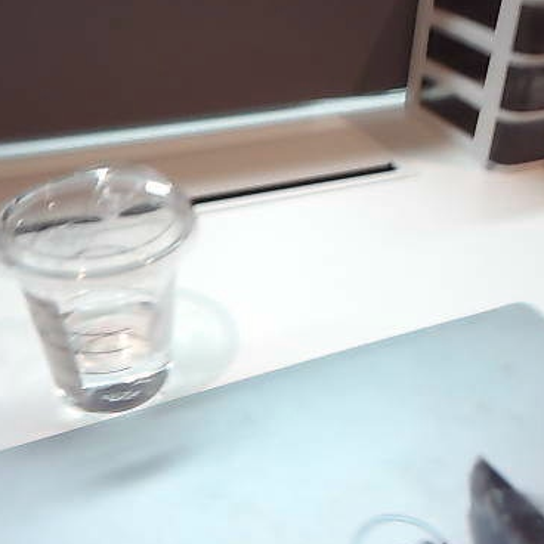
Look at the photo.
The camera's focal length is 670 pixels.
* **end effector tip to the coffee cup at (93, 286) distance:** 20 centimeters.
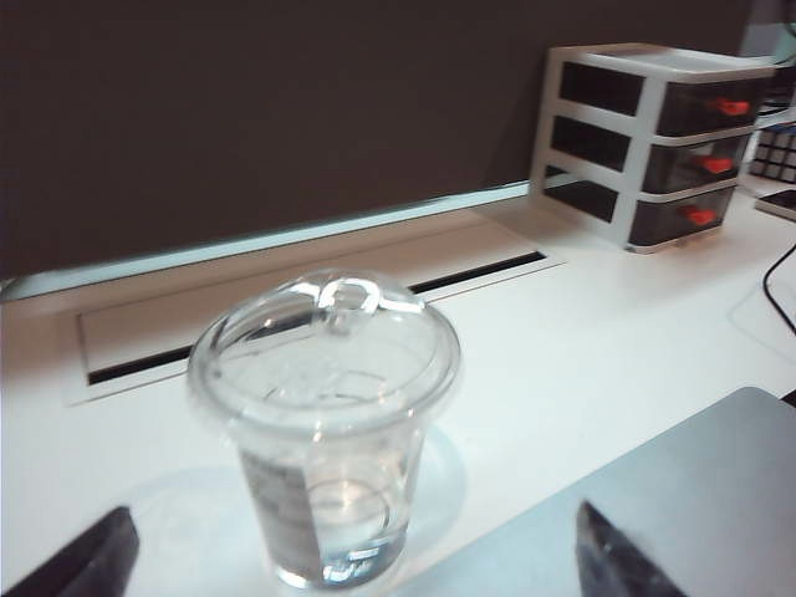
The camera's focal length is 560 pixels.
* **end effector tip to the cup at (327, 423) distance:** 8 centimeters.
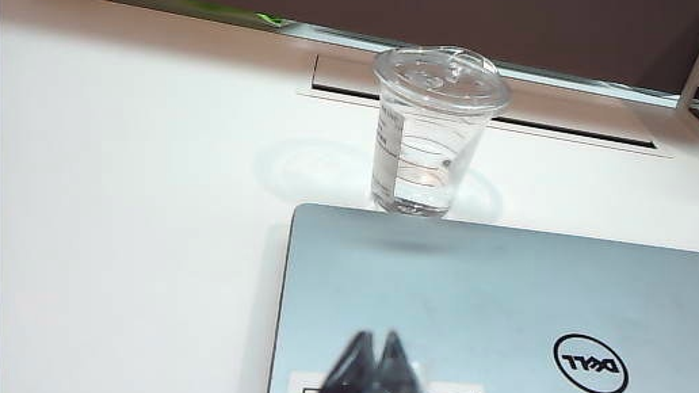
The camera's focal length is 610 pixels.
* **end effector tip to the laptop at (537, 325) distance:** 26 centimeters.
